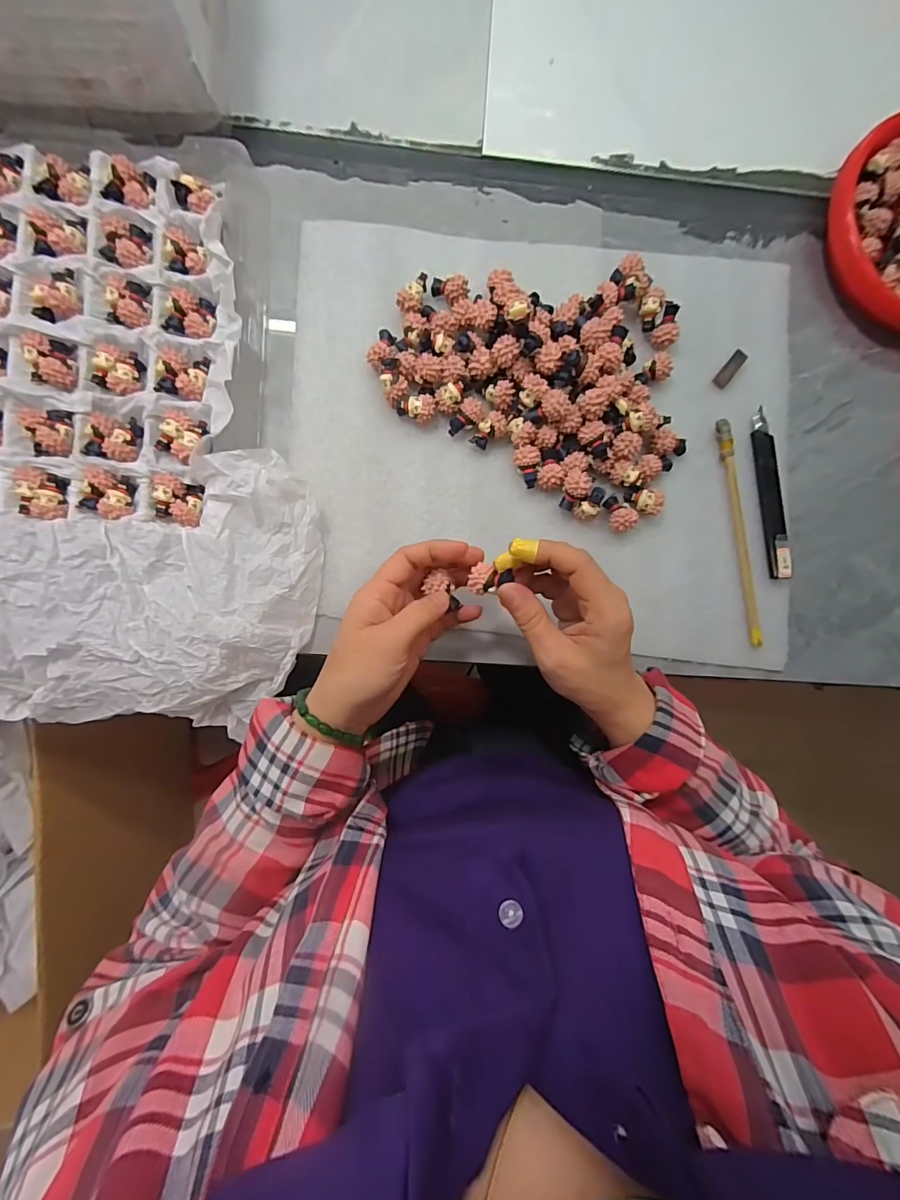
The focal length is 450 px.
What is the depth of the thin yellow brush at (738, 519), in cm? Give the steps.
Opposite edges: (721, 419), (758, 647)
Actual span across the line of sight ~ 18.4 cm
Span in pixels = sqrt((758 - 721)**2 + (647 - 419)**2) = 231 px
Depth = focal length * actual span / span in pixels = 450 * 18.4 / 231 = 35.8 cm
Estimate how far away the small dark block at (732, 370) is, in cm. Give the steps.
Opposite edges: (745, 352), (715, 387)
Actual span across the line of sight ~ 3.8 cm
Span in pixels = sqrt((745 - 715)**2 + (387 - 352)**2) = 46 px
Depth = focal length * actual span / span in pixels = 450 * 3.8 / 46 = 37.2 cm
